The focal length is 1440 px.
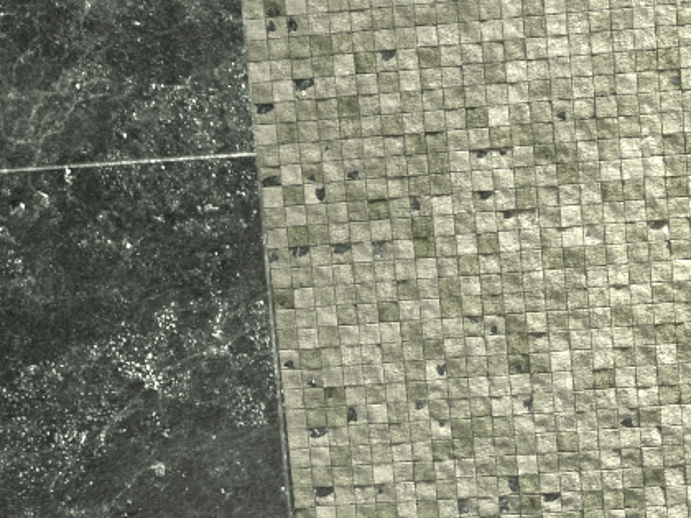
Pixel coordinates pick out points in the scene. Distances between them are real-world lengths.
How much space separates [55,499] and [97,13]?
0.50 m

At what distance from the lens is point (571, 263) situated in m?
1.39

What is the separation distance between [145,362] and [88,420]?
3.4 inches

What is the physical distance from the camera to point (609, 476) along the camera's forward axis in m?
1.43

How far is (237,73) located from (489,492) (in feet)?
1.58

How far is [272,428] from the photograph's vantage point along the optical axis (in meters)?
1.46

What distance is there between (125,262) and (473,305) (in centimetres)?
35

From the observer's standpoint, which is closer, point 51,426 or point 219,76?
point 219,76

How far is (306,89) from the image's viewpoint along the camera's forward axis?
1381 millimetres

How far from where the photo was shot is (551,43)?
1.35 metres

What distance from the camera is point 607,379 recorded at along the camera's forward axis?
1408 mm

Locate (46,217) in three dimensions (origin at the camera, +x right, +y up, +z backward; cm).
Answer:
(-30, 4, -143)

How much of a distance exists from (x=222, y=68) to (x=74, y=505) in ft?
1.56

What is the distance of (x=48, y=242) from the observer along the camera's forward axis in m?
1.44

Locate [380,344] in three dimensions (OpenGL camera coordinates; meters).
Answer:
(0.04, -0.08, -1.43)

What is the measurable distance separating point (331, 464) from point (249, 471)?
84mm

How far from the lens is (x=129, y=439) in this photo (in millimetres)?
1472

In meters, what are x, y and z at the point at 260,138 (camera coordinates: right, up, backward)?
(-0.08, 0.12, -1.39)

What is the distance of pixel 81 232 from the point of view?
1432 millimetres

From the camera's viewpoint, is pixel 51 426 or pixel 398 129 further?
pixel 51 426
